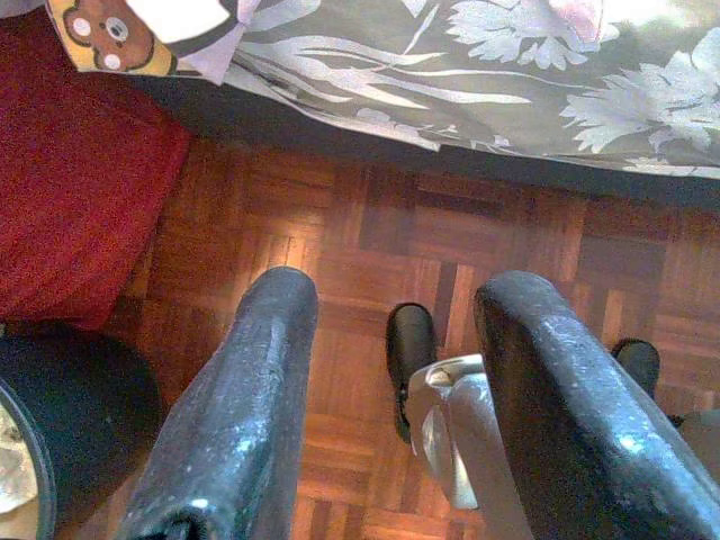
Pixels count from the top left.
the spot at pixel [298, 279]-to-parquet floor near [371, 246] depth gap: 578 millimeters.
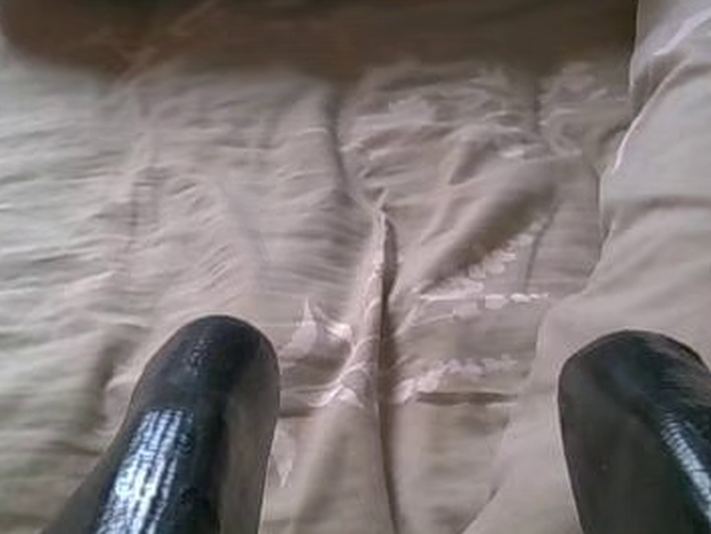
the spot at pixel [202, 345]-to-beige sheet near [115, 206] depth gap: 412 millimeters.
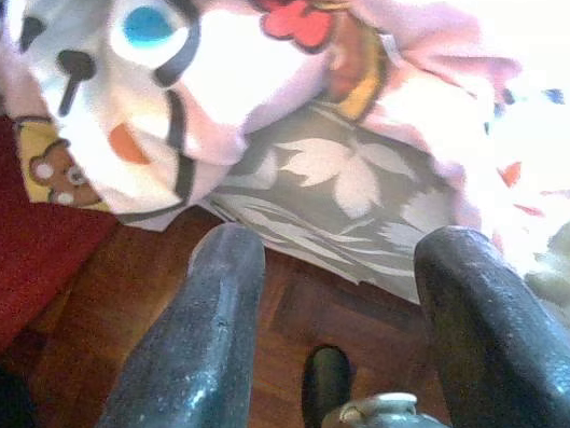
the spot at pixel [474, 32]-to-spot at pixel [266, 395] depth gap: 448 millimeters.
